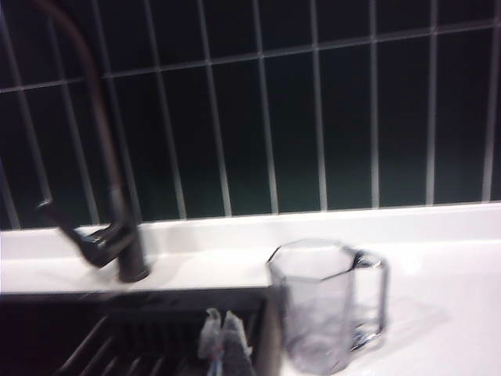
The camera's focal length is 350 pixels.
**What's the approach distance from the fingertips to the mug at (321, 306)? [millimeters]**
Around 140 mm

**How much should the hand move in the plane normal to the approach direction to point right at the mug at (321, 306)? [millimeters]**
Right: 61 mm, down: 158 mm

